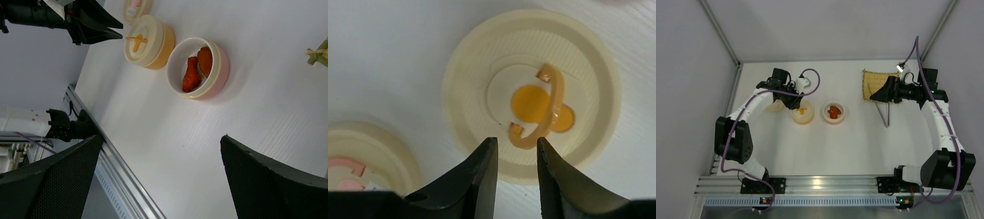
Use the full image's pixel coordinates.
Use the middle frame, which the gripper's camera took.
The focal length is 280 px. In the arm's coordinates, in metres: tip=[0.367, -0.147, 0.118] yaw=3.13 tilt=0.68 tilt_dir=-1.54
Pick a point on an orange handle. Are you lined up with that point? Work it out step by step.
Orange handle: pixel (557, 99)
Going straight down, the gripper lands at: (517, 127)
Gap right in the image ≈ 0.024 m
Gap up in the image ≈ 0.019 m
Image right, in the arm's axes = (cos(yaw), sin(yaw)) = (cos(3.13), sin(3.13)) = (-1.000, 0.012)
Image up, in the arm's axes = (-sin(yaw), cos(yaw)) = (-0.012, -1.000)
Move = gap right × image right + gap up × image up = 0.024 × (-1.000, 0.012) + 0.019 × (-0.012, -1.000) = (-0.024, -0.019) m
Goal = tip + move = (0.367, -0.147) + (-0.024, -0.019) = (0.343, -0.166) m
Length of the move = √((-0.024)² + (-0.019)²) = 0.031 m
Lined up (within 0.02 m)? 0.031 ≥ 0.02, so no
